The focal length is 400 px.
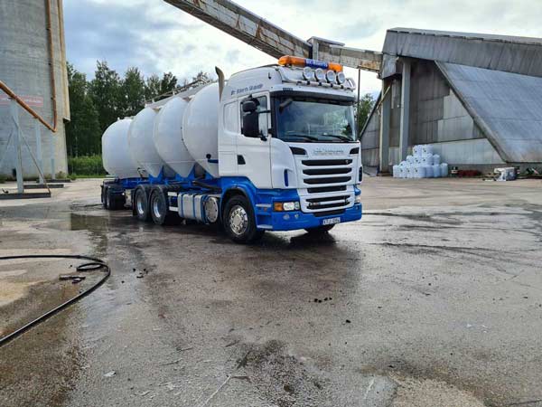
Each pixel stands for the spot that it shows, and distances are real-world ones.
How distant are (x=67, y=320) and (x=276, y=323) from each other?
2270 mm

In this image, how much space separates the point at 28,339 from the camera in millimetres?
3885

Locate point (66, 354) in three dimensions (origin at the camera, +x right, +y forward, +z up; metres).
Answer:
(-1.81, 3.56, -1.33)

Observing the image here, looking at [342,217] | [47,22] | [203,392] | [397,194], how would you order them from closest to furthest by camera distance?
[203,392] → [342,217] → [397,194] → [47,22]

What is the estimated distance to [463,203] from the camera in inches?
581

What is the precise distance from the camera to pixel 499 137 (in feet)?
92.5

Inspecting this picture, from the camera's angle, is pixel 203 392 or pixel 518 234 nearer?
pixel 203 392

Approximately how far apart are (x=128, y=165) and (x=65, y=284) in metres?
9.06

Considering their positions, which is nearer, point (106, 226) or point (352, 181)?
point (352, 181)

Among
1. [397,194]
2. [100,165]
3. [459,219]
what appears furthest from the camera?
[100,165]

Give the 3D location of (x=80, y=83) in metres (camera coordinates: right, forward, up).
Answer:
(-30.82, 65.12, 19.40)

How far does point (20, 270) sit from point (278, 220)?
4.27m

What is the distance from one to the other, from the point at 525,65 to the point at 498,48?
7.67 ft

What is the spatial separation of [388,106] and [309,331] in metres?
38.4

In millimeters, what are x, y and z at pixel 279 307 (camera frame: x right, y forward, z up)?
(98, 4578, -1189)

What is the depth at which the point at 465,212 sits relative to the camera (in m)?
12.4

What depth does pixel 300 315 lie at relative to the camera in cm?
435

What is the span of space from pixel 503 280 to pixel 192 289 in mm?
4179

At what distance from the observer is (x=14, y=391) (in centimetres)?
298

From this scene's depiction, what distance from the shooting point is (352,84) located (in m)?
8.28

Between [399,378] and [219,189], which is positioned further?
[219,189]

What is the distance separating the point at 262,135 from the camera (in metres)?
7.28

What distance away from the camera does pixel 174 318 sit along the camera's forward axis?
14.1 ft
